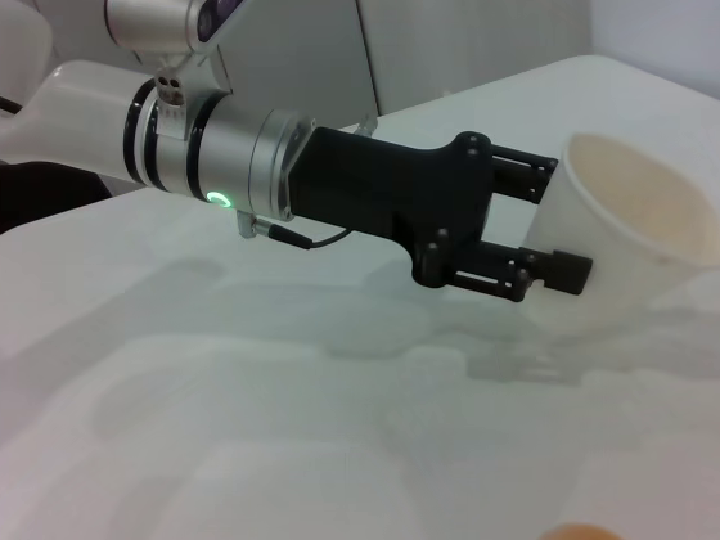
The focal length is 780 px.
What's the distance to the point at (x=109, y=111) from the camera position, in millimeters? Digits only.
357
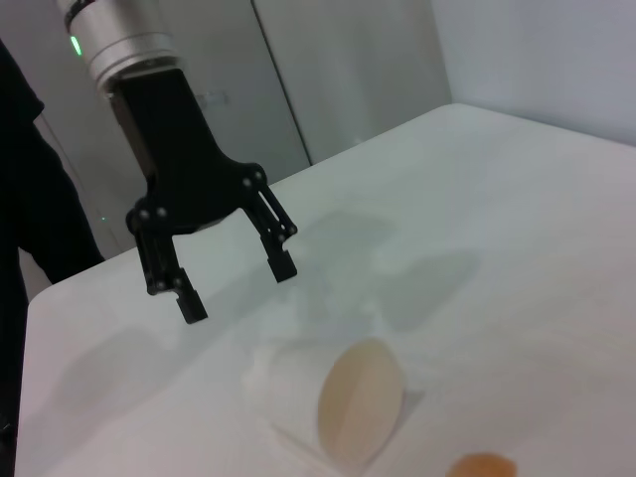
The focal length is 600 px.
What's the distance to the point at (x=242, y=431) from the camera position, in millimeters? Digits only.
414
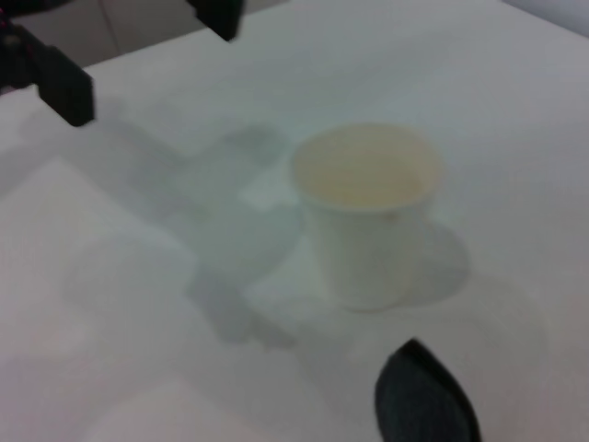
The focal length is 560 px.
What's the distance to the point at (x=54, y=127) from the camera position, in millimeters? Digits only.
493
